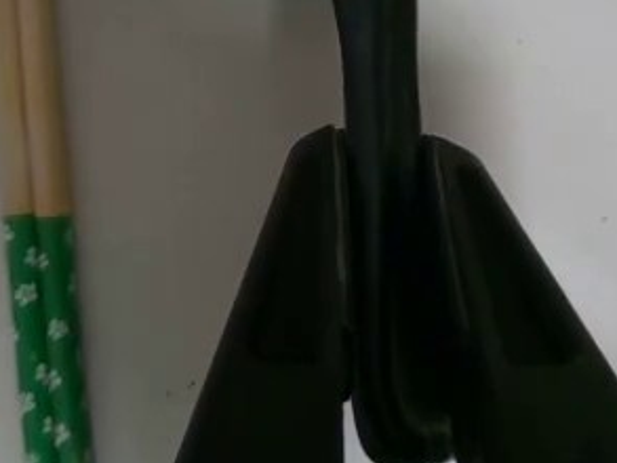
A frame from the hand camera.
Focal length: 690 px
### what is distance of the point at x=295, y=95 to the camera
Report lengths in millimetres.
Approximately 170 millimetres.

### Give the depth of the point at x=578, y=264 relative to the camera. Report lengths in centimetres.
Approximately 18.4 centimetres.

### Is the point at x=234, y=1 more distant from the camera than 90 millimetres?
Yep.

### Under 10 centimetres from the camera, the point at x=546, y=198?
Nope.

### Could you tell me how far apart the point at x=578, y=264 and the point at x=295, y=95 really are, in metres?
Approximately 0.088 metres.

